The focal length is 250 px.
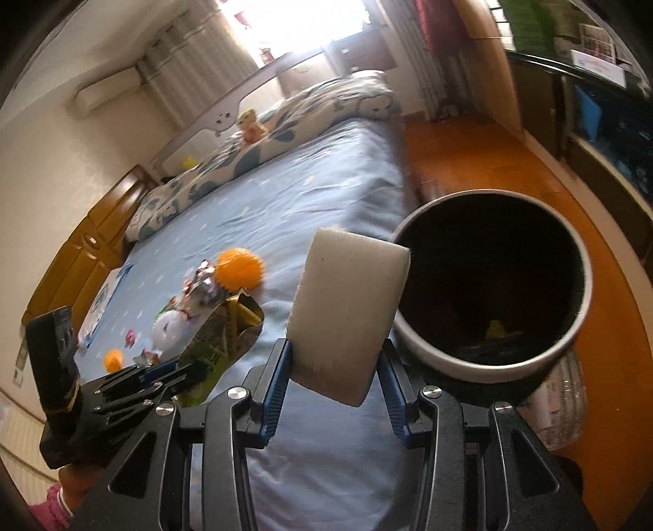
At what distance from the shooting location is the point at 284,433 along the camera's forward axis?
20.6 centimetres

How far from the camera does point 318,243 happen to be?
11.7 centimetres

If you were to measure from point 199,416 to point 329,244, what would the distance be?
8.9cm

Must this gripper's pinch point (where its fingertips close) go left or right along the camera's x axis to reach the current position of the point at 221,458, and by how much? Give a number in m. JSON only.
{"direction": "left", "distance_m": 0.029}

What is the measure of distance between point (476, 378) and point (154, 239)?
5.367 feet

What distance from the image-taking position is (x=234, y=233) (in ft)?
1.99

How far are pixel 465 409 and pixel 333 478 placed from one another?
182 mm

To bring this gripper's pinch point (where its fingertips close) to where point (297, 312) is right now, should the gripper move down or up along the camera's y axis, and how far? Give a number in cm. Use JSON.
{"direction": "up", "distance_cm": 2.3}

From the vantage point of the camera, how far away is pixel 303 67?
1.07 meters

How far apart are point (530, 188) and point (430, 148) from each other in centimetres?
77.8

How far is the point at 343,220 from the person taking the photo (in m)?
0.37

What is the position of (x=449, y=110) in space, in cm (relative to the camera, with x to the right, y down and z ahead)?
(95.7, -140.8, 157.0)

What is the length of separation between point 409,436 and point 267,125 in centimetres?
138.1

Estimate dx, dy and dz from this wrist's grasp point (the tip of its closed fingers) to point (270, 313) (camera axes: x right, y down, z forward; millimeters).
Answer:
(-78, 2, 178)

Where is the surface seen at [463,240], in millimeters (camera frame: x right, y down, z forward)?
(154, -49, 269)

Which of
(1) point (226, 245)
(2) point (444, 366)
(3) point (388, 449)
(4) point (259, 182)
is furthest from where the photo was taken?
(4) point (259, 182)

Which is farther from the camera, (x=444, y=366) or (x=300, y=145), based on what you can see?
(x=300, y=145)

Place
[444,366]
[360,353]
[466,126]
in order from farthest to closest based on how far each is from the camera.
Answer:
[466,126] → [444,366] → [360,353]

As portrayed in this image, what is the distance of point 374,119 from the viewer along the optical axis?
764 mm

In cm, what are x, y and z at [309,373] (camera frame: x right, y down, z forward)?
(-1.0, 4.1, 11.0)

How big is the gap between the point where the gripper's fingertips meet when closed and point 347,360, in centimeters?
2.5

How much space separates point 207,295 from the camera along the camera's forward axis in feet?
1.14

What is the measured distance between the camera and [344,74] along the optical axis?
1.07 metres

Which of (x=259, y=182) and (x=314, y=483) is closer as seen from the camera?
(x=314, y=483)

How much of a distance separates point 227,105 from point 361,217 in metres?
1.61

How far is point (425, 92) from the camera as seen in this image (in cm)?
149.6

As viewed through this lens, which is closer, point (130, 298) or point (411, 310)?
point (411, 310)
